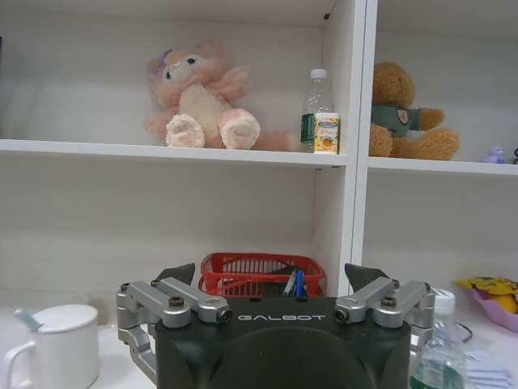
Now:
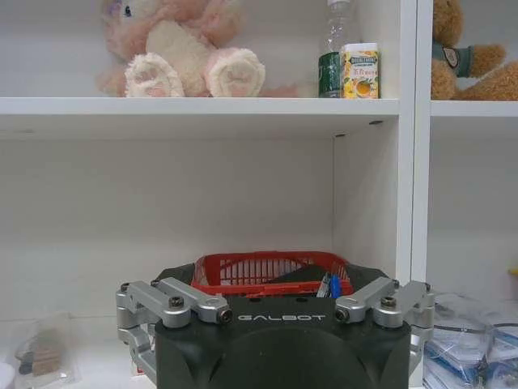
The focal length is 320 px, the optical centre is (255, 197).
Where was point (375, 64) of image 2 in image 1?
[336, 127]
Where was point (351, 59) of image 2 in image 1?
[319, 123]
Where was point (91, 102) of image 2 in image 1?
[145, 148]
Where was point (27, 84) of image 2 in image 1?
[90, 119]
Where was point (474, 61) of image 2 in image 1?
[421, 120]
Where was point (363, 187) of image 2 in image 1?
[328, 210]
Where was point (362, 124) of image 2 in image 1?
[327, 167]
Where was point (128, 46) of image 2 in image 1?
[166, 98]
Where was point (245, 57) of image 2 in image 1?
[246, 120]
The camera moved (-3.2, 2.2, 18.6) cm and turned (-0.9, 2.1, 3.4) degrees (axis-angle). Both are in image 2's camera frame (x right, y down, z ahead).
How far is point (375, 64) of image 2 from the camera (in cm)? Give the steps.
In image 1: (336, 127)
Lens distortion: small
With the camera's turn undone = (336, 127) rotated by (0.9, -2.1, -3.4) degrees = (320, 118)
Disparity in x = 320 - 375 = -55 px
Pixels from centre = 320 - 255 = 65 px
Depth = (focal length · move right - pixels from centre · move ahead) / disparity = (320 · (-3.2) - 65 · 18.6) / (-55) = (-1024 - 1209) / (-55) = -2233 / (-55) = 40.6 cm
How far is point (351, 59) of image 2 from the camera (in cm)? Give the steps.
In image 1: (319, 123)
Lens distortion: small
With the camera's turn undone = (319, 123) rotated by (0.9, -2.1, -3.4) degrees = (302, 115)
Disparity in y = 115 - 59 = 56 px
Pixels from centre = 115 - 197 = -82 px
Depth = (focal length · move down - pixels from centre · move ahead) / disparity = (320 · 2.2 - (-82) · 18.6) / 56 = (704 - (-1525.2)) / 56 = 2229.2 / 56 = 39.8 cm
